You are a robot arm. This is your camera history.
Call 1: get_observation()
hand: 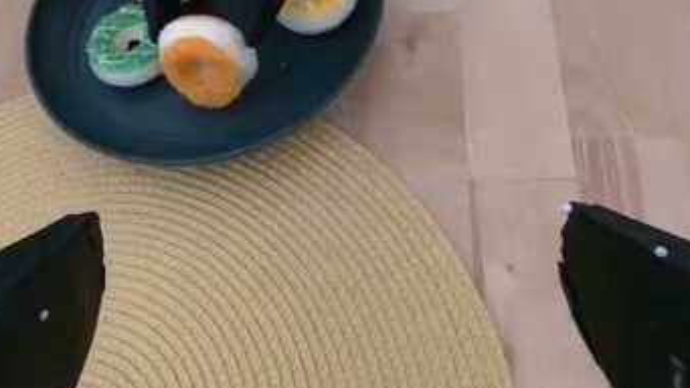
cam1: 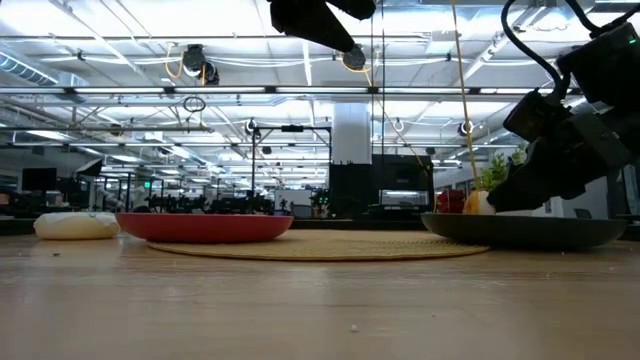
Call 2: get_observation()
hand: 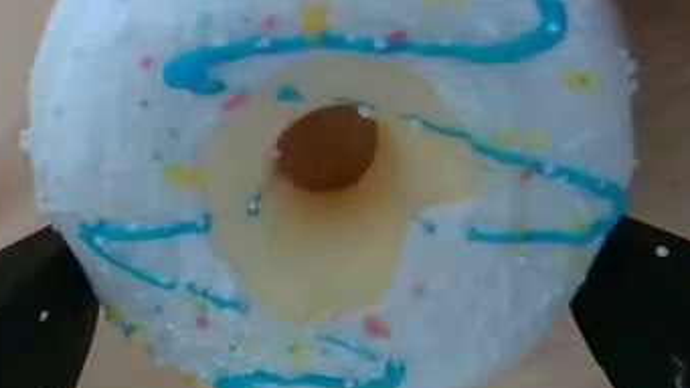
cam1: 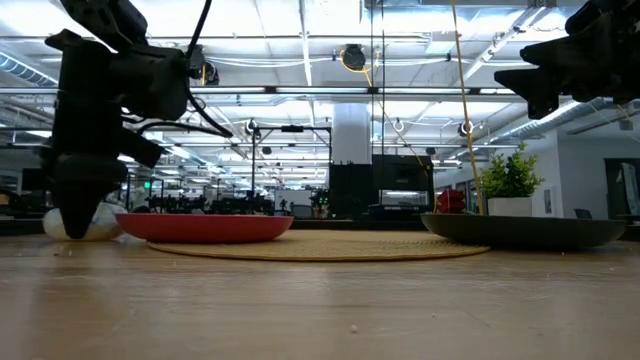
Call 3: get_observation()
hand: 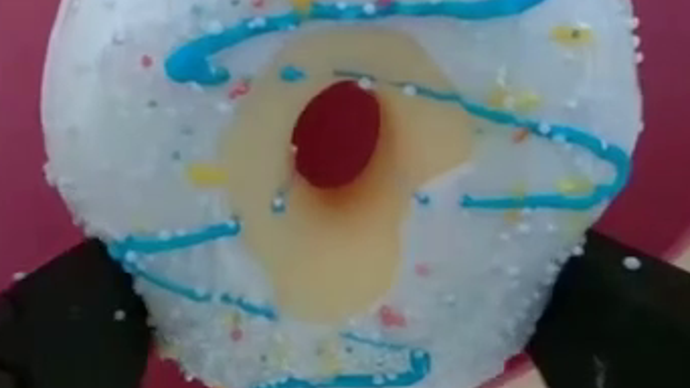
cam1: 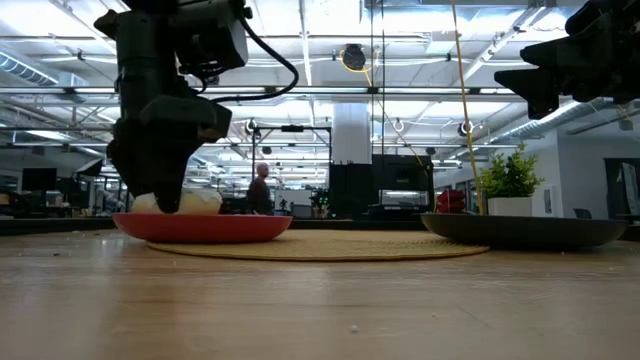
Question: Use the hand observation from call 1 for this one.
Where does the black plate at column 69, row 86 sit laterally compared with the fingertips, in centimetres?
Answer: left: 11.7

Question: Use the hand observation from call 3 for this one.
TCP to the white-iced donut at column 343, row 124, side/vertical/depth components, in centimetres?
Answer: right: 0.2; up: 1.7; forward: 0.2

